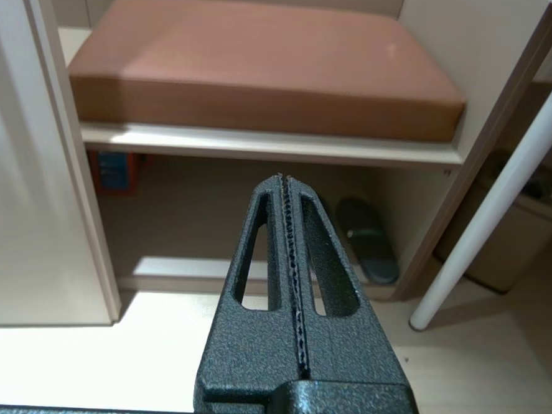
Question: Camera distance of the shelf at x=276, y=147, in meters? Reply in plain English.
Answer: Along the camera's viewing axis, the shelf at x=276, y=147 is 0.705 meters out.

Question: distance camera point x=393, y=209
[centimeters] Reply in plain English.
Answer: Point x=393, y=209 sits 102.2 centimeters from the camera.

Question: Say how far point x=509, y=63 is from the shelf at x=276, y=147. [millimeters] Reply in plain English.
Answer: The 3D distance between point x=509, y=63 and the shelf at x=276, y=147 comes to 379 millimeters.

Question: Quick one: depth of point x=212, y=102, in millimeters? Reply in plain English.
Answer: The camera sees point x=212, y=102 at a depth of 687 millimeters.

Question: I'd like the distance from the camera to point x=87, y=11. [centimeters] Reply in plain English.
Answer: In this image, the depth of point x=87, y=11 is roughly 97.9 centimeters.

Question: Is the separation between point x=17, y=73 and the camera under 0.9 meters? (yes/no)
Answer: yes

